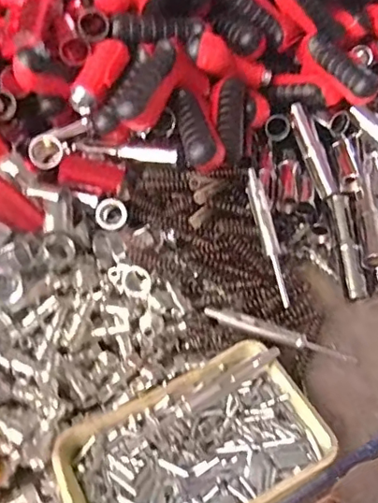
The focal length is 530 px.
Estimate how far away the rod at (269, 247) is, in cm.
57.3
